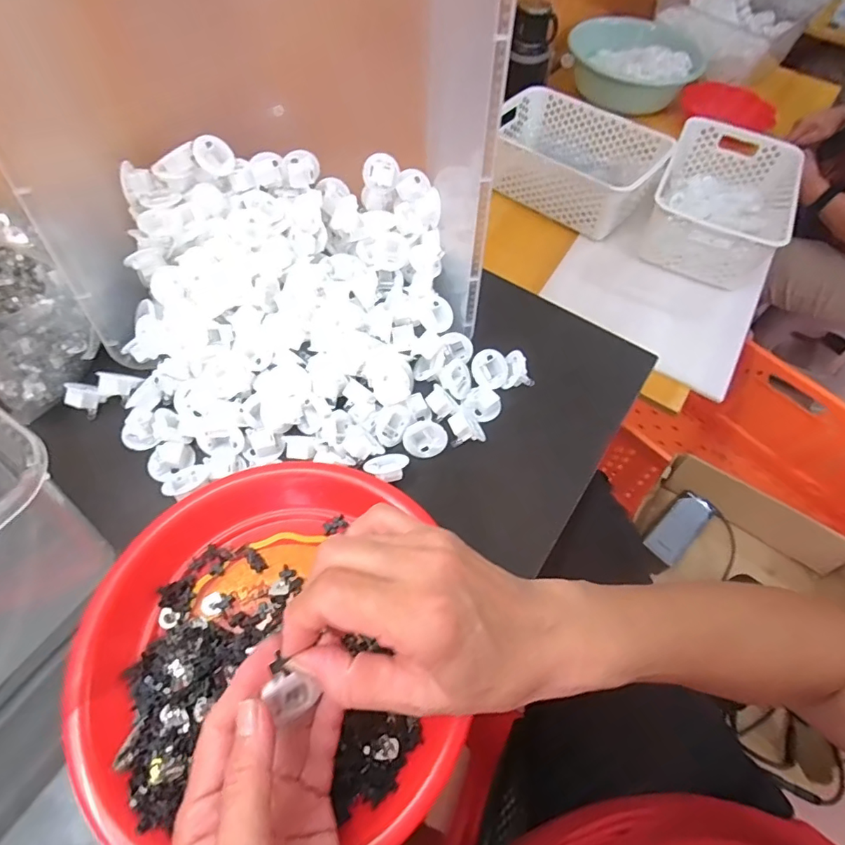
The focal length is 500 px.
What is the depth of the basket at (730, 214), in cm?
90.4
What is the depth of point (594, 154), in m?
0.881
